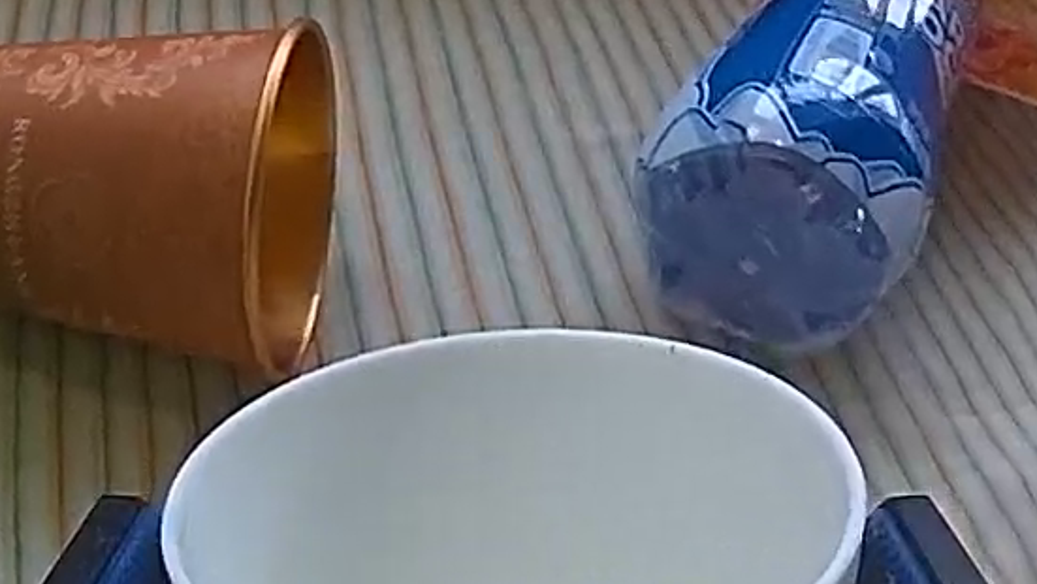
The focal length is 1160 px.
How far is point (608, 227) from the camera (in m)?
0.294
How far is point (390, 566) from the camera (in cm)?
14.2
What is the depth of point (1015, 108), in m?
0.361
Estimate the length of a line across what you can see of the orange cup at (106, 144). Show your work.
Real span ≈ 5.6 cm
Edge pixels: (106, 40), (106, 332)
Span in pixels = 332 - 40 = 292 px
